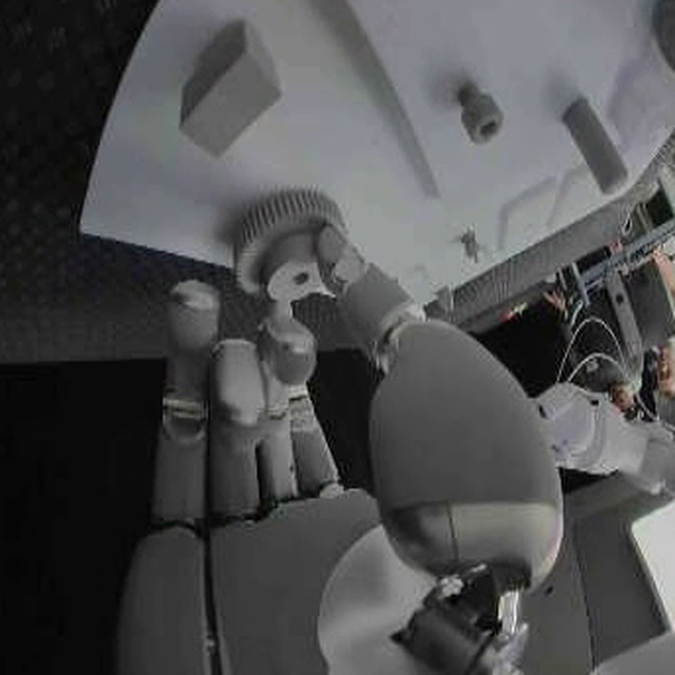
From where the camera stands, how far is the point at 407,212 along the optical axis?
0.511 feet

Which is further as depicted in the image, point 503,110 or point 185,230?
point 185,230

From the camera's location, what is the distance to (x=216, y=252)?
12.6 centimetres

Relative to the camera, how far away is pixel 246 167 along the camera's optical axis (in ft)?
0.297

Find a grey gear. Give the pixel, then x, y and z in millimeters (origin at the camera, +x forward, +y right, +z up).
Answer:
(287, 246), at (116, -22, 33)

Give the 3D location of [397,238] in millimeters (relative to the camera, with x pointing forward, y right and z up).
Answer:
(181, 42, 57)

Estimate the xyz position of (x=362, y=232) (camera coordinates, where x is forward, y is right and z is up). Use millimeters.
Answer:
(160, 15, 52)

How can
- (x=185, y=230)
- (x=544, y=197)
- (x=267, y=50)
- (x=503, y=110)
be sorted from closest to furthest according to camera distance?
(x=267, y=50) → (x=503, y=110) → (x=185, y=230) → (x=544, y=197)

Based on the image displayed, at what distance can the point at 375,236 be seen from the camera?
0.556 feet

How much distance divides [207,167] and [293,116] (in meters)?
0.035

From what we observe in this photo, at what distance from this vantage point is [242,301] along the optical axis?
0.189 m

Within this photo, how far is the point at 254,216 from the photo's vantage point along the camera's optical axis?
0.360 feet

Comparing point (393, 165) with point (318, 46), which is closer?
point (318, 46)

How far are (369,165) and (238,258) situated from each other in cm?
6.9

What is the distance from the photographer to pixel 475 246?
204mm

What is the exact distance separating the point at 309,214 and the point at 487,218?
166 mm

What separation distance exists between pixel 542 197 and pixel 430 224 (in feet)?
0.341

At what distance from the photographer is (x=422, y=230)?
181 mm
